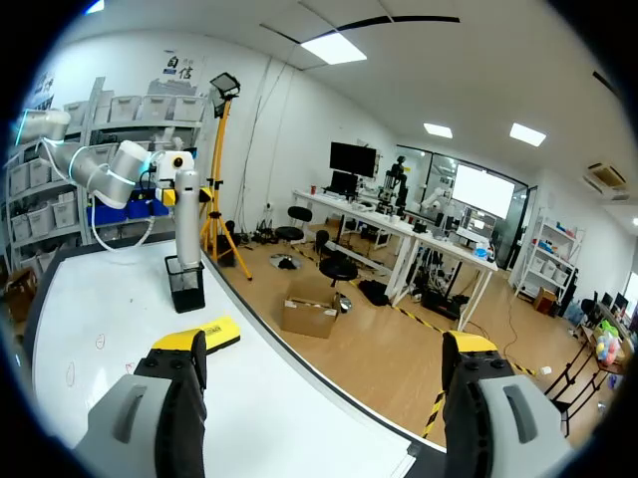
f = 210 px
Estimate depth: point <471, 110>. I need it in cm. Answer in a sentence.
The depth of point <471, 110> is 218 centimeters.
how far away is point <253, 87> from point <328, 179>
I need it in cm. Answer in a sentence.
Point <328, 179> and point <253, 87> sit about 217 centimeters from each other.
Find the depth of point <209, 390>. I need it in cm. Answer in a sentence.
Point <209, 390> appears at a camera distance of 22 centimeters.
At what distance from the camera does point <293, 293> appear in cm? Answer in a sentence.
Looking through the camera, point <293, 293> is about 161 centimeters away.
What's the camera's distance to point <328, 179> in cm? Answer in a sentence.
Looking through the camera, point <328, 179> is about 380 centimeters away.
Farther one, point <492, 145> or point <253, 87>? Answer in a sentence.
For point <492, 145> versus point <253, 87>, the deeper object is point <492, 145>.
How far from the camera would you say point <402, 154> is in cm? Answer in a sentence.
The camera sees point <402, 154> at a depth of 527 centimeters.
